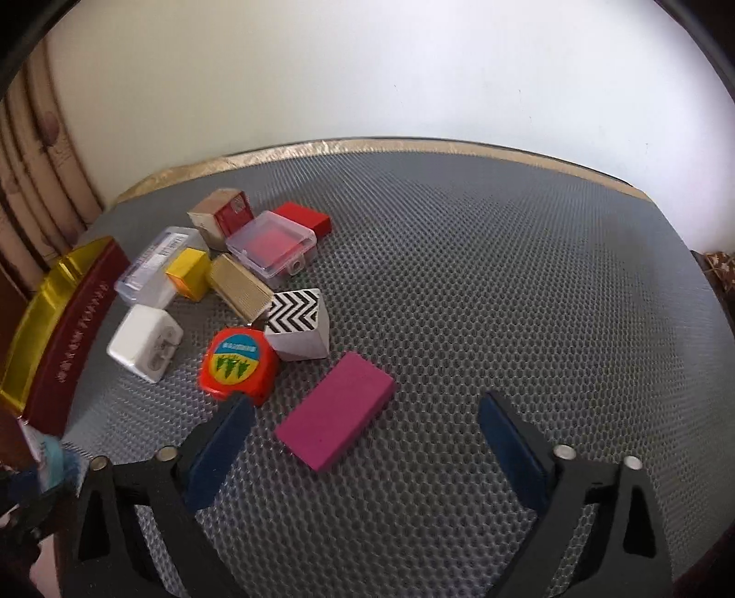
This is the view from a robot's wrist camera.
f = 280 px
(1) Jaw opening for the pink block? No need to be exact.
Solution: Approximately 34 mm
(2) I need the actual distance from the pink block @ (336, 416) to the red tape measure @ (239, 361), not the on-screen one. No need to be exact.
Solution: Approximately 66 mm
